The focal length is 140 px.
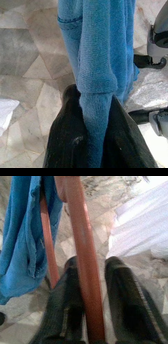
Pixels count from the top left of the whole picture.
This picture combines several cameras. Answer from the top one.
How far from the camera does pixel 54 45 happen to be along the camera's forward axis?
80.8 cm

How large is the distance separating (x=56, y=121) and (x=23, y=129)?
0.800 meters

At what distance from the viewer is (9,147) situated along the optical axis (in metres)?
0.756

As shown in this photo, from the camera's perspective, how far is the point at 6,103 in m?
0.779

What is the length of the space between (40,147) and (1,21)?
80.6 centimetres

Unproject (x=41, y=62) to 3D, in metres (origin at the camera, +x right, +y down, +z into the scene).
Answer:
(-0.245, -0.126, 0.801)

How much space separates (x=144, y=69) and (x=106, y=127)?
71.8 cm

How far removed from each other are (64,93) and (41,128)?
736mm

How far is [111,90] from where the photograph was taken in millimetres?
61

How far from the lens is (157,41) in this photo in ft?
1.271

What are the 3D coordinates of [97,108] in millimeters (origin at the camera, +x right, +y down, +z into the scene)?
(5, 10, 59)

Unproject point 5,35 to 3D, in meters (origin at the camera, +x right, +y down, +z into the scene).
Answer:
(-0.490, -0.301, 0.856)

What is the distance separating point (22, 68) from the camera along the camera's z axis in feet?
2.661

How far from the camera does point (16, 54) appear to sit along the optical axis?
829 mm

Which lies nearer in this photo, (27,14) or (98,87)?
(98,87)

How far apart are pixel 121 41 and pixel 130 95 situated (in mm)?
647

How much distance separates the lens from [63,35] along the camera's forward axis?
0.308 ft

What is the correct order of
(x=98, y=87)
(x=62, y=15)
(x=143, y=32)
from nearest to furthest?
1. (x=98, y=87)
2. (x=62, y=15)
3. (x=143, y=32)

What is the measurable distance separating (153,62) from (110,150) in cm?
66.1

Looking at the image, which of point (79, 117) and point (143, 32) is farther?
point (143, 32)

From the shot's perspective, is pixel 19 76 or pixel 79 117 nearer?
pixel 79 117

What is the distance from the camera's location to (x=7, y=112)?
2.525 feet

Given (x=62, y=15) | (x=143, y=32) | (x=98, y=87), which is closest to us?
(x=98, y=87)
